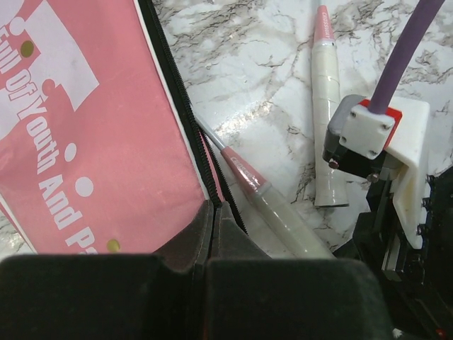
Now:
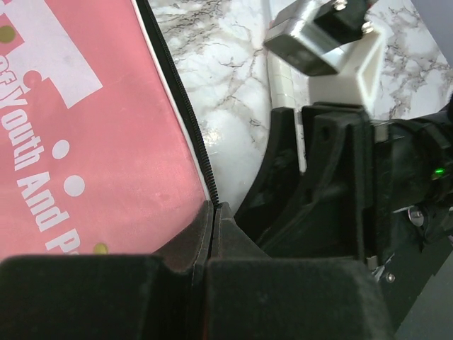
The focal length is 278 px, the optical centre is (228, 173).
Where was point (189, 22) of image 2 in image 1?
[224, 18]
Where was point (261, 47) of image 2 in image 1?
[307, 39]
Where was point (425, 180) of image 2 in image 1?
moved
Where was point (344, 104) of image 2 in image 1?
moved
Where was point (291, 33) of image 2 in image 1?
moved
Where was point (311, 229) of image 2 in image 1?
moved
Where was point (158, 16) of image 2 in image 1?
[190, 17]
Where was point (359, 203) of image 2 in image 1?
moved
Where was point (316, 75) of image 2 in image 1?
moved
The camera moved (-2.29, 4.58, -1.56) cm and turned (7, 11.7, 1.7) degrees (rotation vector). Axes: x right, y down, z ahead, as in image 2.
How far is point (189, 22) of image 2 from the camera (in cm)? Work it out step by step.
Same point in image 1: (224, 18)
Lens distortion: small
With the camera's turn undone = (224, 18) rotated by (-7, -11.7, -1.7) degrees = (164, 58)
Parallax in y = 58 - 22 = 36 px
Pixels from centre = 58 - 173 = -115 px
Depth = (focal length * move down - pixels from centre * move ahead) / parallax = (278 * 4.58 - (-115) * (-1.56)) / 36 = (1273.24 - 179.4) / 36 = 1093.84 / 36 = 30.4 cm
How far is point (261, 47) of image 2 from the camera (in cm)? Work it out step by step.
Same point in image 1: (307, 39)
Lens distortion: small
With the camera's turn undone = (307, 39) rotated by (-7, -11.7, -1.7) degrees = (243, 81)
Parallax in y = 81 - 47 = 34 px
Pixels from centre = 81 - 173 = -92 px
Depth = (focal length * move down - pixels from centre * move ahead) / parallax = (278 * 4.58 - (-92) * (-1.56)) / 34 = (1273.24 - 143.52) / 34 = 1129.72 / 34 = 33.2 cm
